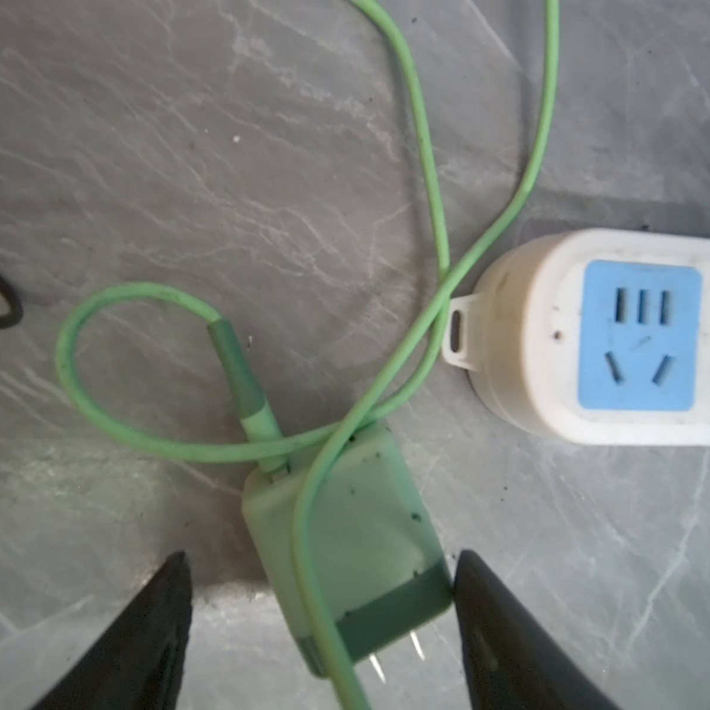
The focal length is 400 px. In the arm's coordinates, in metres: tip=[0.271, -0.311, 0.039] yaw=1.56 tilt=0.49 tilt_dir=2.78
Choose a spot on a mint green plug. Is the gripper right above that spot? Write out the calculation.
Mint green plug: at (341, 540)
Where the gripper would land: (326, 572)
Error right in the image ≈ 0.003 m
Error up in the image ≈ 0.009 m
Image right, in the arm's axes = (cos(yaw), sin(yaw)) = (cos(1.56), sin(1.56)) = (0.011, 1.000)
Image up, in the arm's axes = (-sin(yaw), cos(yaw)) = (-1.000, 0.011)
Move = error right · image right + error up · image up = 0.003 · (0.011, 1.000) + 0.009 · (-1.000, 0.011) = (-0.009, 0.003) m
Target = tip + move = (0.271, -0.311) + (-0.009, 0.003) = (0.262, -0.308) m
Distance to move = √((-0.009)² + 0.003²) = 0.009 m
Lined up (within 0.02 m)? 0.009 < 0.02, so yes
